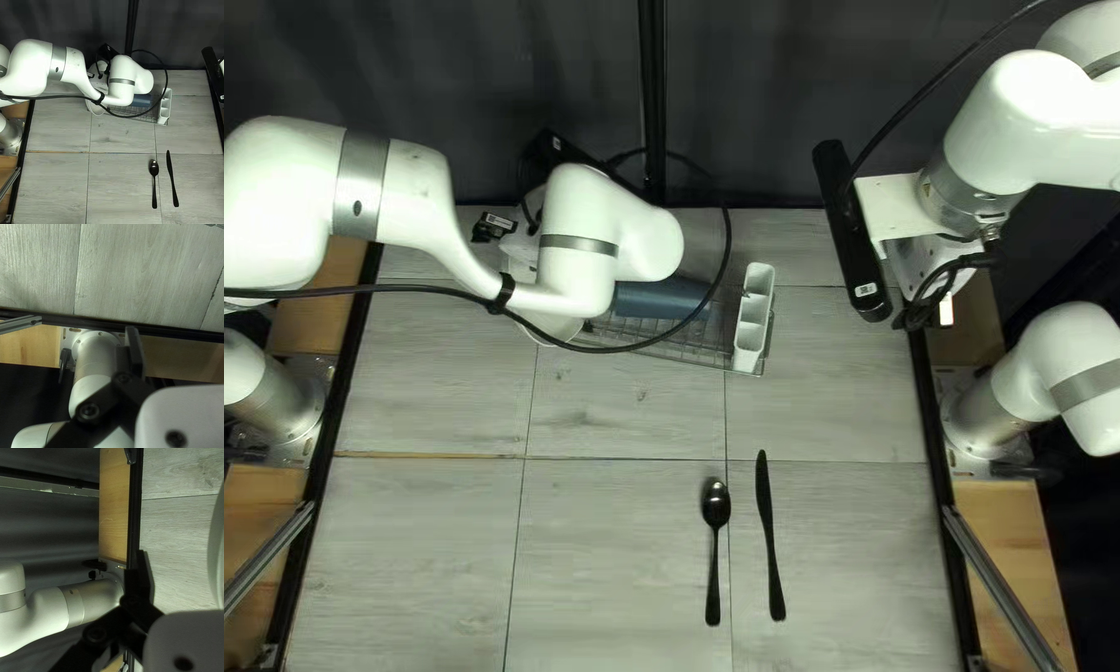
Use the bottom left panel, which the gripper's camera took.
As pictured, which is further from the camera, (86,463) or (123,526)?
(86,463)

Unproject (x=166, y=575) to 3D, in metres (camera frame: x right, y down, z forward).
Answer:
(0.111, 0.032, 0.460)

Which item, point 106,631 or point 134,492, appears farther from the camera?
point 134,492

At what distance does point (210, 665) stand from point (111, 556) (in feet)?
1.725

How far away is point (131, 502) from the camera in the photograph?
50.1cm

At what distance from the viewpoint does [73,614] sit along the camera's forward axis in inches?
19.36

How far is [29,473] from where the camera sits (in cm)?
66.3

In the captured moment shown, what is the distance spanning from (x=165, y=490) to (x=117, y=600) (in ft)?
0.921

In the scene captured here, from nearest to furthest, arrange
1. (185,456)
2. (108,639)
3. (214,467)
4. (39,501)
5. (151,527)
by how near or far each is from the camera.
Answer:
1. (108,639)
2. (214,467)
3. (185,456)
4. (151,527)
5. (39,501)

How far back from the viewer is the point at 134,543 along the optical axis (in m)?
0.509

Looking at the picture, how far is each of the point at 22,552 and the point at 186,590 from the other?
1.720 ft

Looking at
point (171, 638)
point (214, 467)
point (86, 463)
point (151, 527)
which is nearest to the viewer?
point (171, 638)

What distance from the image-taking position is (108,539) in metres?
0.590

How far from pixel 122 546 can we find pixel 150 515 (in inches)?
4.43

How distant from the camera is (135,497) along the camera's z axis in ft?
1.620

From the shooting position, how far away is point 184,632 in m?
0.072

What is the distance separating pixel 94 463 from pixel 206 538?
43.1 cm

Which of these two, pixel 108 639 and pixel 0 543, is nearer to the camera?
pixel 108 639

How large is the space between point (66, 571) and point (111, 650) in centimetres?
76.1

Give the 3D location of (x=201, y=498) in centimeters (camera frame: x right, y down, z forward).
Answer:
(15.6, -10.7, 39.0)

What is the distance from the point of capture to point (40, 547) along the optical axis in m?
0.753

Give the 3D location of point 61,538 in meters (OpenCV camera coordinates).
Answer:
(-0.175, -0.074, 0.788)

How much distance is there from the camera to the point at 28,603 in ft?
1.453
